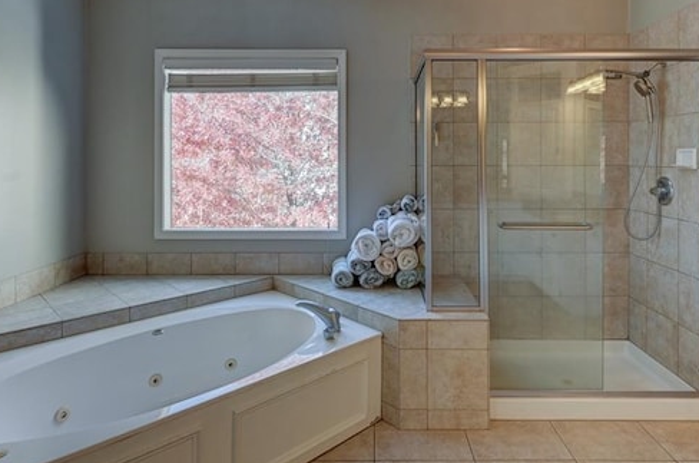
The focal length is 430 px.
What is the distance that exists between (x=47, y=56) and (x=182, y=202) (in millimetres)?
1149

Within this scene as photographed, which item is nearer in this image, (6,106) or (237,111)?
(6,106)

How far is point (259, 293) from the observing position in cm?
286

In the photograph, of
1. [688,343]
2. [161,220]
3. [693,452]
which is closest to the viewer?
[693,452]

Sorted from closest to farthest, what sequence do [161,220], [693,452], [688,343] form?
[693,452], [688,343], [161,220]

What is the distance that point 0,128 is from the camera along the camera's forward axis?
218 cm

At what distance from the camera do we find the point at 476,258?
95.9 inches

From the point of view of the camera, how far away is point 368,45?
9.58ft

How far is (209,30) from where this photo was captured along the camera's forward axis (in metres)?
2.92

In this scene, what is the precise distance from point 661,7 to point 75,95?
3.69 m

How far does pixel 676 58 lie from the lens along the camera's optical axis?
85.9 inches

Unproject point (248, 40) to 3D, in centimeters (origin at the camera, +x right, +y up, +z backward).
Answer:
(-69, 131, -293)

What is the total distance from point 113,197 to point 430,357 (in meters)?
2.35

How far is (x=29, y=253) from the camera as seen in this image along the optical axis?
2425mm

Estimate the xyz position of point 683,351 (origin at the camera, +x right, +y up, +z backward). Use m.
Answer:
(1.84, -0.66, -2.41)

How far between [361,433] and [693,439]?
5.05 feet

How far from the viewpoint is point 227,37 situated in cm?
293

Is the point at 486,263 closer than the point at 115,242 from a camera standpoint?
Yes

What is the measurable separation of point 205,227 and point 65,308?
1.02m

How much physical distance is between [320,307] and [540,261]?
150cm

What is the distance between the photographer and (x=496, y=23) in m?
2.92

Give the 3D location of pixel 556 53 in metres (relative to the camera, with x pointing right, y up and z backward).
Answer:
(1.05, 0.90, -2.17)
